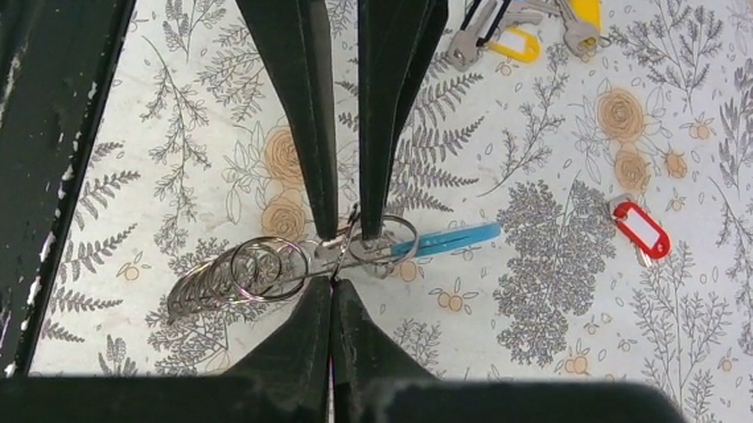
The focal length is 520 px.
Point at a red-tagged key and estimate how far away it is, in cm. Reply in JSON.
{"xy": [642, 230], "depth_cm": 35.5}
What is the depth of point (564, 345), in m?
0.335
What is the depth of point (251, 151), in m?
0.309
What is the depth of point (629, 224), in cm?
35.3
